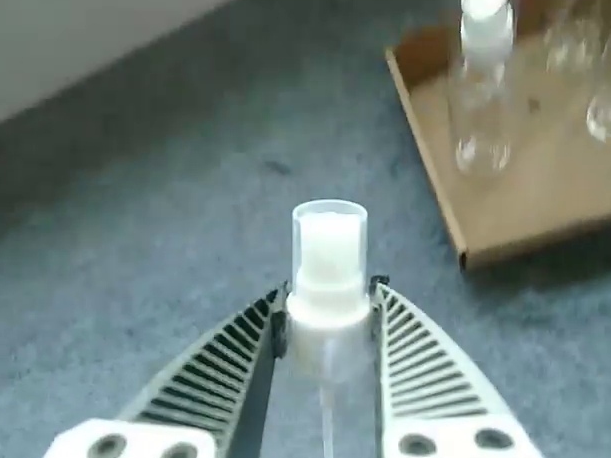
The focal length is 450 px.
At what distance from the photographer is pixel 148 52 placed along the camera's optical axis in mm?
465

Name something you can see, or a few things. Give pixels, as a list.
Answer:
- thin clear dip tube (331,268)

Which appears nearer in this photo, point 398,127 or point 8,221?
point 398,127

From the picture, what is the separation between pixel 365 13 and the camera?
1.255 feet

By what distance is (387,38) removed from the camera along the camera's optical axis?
1.210 ft

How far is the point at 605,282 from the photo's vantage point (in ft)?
0.879

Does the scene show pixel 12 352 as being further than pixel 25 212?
No

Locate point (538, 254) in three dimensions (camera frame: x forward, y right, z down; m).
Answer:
(0.285, 0.147, 0.016)

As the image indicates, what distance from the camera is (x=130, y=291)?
1.267 ft

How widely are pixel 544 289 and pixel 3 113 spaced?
56.5cm

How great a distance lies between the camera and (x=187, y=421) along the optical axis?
0.085 m

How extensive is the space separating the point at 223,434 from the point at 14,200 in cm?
49.1

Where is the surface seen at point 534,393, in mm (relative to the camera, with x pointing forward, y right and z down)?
(263, 134, 96)

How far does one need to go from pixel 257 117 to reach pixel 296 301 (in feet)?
0.974

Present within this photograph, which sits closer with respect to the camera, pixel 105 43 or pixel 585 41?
pixel 585 41

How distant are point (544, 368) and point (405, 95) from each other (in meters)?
0.191

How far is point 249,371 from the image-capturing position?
10.0 centimetres

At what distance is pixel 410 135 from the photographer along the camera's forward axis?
1.111 ft
